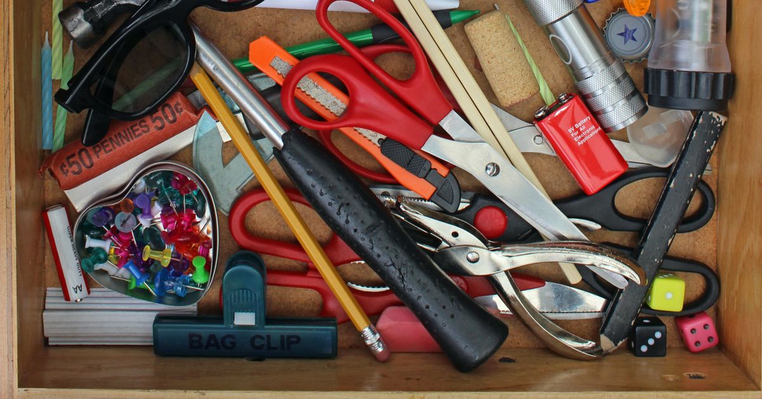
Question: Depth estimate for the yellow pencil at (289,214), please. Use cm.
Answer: 54 cm

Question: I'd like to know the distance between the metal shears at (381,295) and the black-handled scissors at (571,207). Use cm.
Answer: 11 cm

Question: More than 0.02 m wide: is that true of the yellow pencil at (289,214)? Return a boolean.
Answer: False

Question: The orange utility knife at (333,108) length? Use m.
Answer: 0.14 m

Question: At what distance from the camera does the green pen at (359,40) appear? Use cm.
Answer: 55 cm

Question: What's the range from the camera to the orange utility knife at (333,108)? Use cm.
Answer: 54 cm

